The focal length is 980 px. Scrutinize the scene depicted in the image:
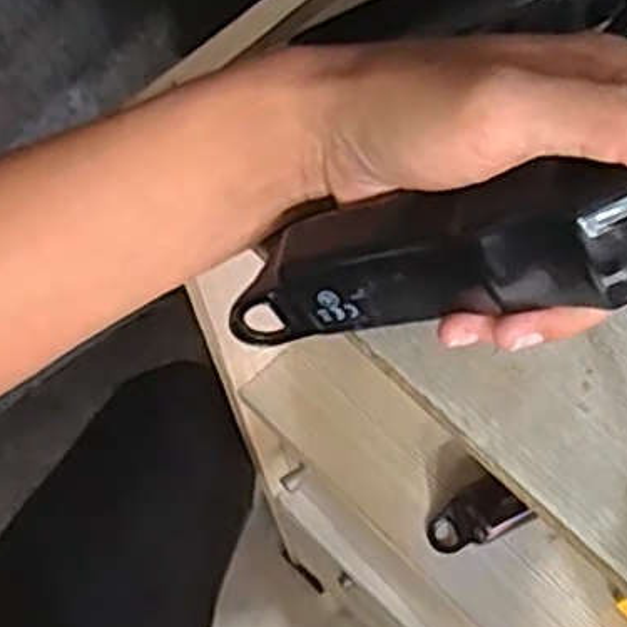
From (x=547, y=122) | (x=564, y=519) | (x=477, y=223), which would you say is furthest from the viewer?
(x=564, y=519)

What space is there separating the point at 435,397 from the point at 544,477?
0.046m

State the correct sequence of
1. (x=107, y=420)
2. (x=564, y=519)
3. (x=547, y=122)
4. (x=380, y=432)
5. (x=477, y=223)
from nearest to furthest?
(x=547, y=122) < (x=477, y=223) < (x=564, y=519) < (x=380, y=432) < (x=107, y=420)

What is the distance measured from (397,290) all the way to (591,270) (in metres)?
0.059

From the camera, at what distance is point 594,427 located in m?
0.323

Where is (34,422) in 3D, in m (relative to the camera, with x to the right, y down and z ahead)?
(-0.245, 0.097, 0.876)

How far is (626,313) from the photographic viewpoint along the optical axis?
34.0 centimetres

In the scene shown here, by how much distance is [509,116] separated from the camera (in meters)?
0.255

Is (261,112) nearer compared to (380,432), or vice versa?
(261,112)

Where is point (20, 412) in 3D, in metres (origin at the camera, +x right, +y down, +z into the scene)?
(-0.249, 0.085, 0.849)

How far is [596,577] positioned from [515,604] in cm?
5.4

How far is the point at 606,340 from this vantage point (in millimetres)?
337

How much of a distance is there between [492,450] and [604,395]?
1.72 inches

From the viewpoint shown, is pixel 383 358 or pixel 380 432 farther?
pixel 380 432

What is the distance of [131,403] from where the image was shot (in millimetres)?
764

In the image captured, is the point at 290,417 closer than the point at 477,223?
No

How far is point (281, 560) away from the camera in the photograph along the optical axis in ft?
3.864

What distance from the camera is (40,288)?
341mm

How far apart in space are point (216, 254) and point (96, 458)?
420 mm

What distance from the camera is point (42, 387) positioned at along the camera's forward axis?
0.847 meters

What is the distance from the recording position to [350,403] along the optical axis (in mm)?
613

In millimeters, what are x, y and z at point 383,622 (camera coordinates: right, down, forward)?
(84, 370, 1144)

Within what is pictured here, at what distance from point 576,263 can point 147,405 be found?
1.724 feet
